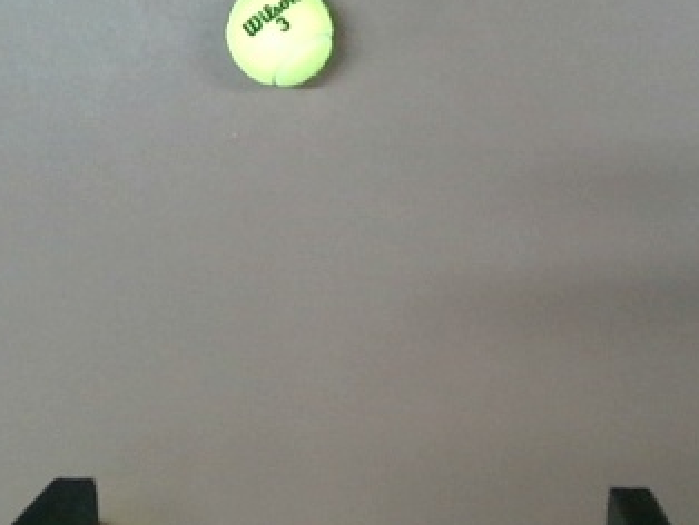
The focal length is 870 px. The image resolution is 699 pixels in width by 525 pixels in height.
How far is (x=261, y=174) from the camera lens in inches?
24.22

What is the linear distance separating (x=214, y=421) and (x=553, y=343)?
0.257 m

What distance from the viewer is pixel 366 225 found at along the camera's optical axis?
61.9 centimetres

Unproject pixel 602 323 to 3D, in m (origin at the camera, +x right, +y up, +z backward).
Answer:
(0.186, -0.044, -0.626)

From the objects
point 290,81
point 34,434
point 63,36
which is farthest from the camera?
point 34,434

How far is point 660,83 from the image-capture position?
1.929 ft

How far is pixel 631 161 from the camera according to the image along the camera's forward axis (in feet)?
1.970

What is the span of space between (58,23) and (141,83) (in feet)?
0.226

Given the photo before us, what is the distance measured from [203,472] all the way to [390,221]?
23.7cm

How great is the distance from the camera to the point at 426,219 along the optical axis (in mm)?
616

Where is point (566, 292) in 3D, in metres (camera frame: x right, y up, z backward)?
(0.159, -0.021, -0.622)

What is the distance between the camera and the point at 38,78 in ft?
1.997

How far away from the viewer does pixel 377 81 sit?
59.7cm

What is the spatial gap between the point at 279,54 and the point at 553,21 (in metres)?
0.193

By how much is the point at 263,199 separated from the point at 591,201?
0.234m

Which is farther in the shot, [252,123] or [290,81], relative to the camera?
[252,123]

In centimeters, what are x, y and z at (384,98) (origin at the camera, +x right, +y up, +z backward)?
(2.5, 11.5, -60.0)

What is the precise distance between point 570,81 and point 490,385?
0.229 metres

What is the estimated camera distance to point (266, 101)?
0.604 m

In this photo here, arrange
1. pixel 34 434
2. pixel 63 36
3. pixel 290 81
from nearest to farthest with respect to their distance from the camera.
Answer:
pixel 290 81, pixel 63 36, pixel 34 434

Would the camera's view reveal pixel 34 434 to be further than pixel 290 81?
Yes

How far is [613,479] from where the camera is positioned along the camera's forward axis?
2.136ft
